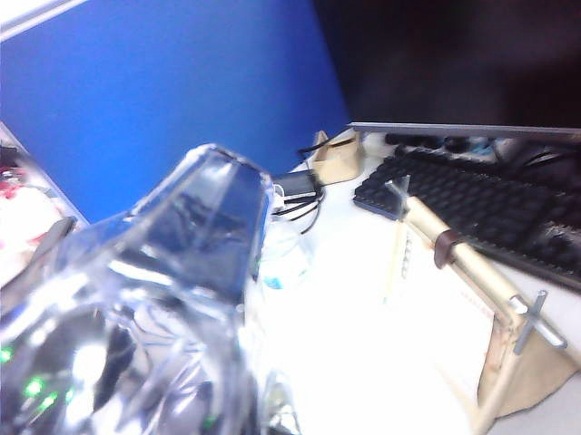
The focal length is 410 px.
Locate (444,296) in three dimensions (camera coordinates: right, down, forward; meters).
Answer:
(0.139, 0.076, 0.388)

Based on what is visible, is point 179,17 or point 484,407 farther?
point 179,17

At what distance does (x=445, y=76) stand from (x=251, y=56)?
0.407 metres

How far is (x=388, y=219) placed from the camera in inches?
25.83

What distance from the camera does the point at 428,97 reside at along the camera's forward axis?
1.676ft

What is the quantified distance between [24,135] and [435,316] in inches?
23.56

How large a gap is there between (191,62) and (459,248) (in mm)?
550

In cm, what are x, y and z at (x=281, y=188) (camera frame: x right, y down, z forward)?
(-2.6, -5.1, 77.1)

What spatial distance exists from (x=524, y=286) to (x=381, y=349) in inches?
7.02

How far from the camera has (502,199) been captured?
0.529m

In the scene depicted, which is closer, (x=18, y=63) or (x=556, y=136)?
(x=556, y=136)

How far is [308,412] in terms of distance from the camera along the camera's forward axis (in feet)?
1.510

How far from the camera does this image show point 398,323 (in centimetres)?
50.3

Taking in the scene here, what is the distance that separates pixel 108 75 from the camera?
634 millimetres

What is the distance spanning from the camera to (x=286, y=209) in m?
0.780

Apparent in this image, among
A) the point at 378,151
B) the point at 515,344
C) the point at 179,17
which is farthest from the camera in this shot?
the point at 378,151

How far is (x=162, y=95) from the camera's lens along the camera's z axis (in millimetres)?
692

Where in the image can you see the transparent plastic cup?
(173, 309)
